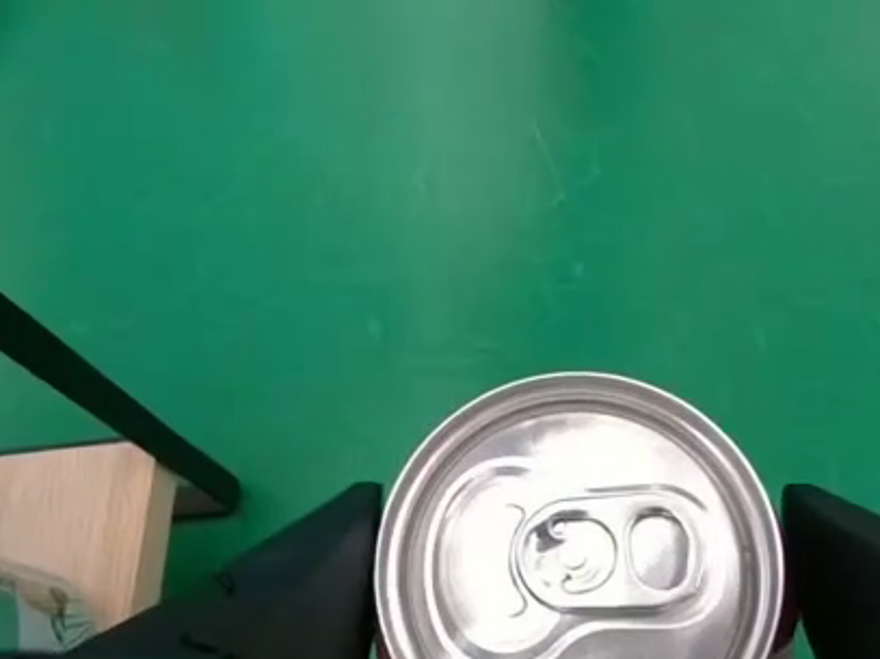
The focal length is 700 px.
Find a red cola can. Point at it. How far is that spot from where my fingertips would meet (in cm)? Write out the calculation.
Where the fingertips would meet: pixel (585, 519), depth ≈ 11.0 cm
Red cola can: pixel (589, 625), depth ≈ 8.9 cm
Forward = object depth − fingertip depth = 8.9 − 11.0 = -2.1 cm
Right of the fingertips ≈ -0.1 cm
Down from the fingertips ≈ 1.0 cm
Straight-line distance = √(forward² + right² + down²) = √((-2.1)² + (-0.1)² + 1.0²) = 2.3 cm
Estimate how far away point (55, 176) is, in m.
0.310
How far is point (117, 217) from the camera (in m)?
0.295
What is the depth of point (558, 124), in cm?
29.8
